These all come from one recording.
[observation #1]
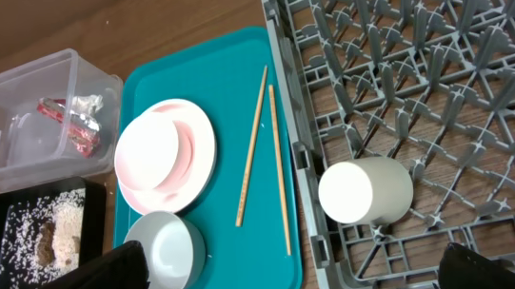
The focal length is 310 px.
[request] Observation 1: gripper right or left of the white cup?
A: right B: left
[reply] B: left
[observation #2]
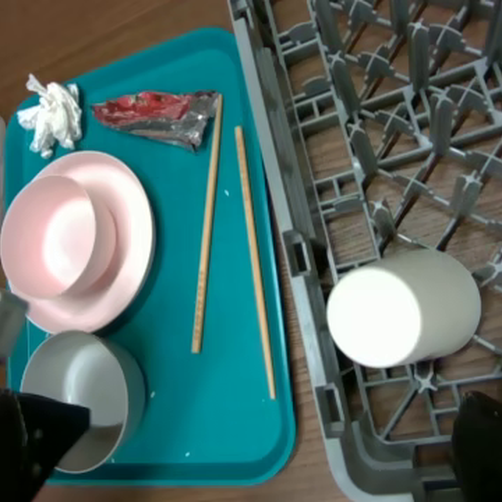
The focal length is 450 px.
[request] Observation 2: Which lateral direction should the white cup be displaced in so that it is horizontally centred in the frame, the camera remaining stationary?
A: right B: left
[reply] B: left
